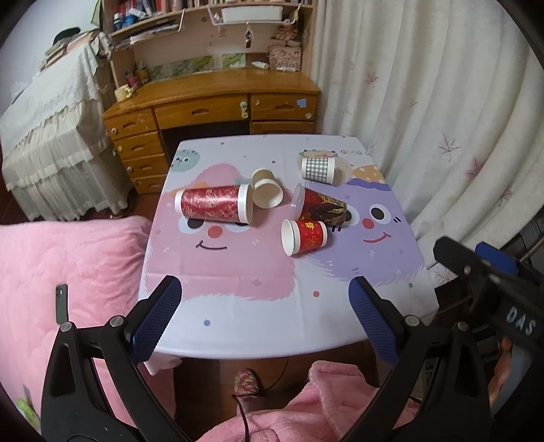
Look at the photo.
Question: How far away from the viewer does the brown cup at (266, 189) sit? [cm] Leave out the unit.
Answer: 52.5

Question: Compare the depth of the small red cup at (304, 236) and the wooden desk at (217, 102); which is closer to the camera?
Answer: small red cup

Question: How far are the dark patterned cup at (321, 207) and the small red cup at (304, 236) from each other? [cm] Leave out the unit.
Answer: 8.6

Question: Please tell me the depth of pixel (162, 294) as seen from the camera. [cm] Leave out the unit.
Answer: 9.4

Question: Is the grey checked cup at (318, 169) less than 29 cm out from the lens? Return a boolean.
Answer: False

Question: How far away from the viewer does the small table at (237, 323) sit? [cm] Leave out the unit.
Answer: 36.6

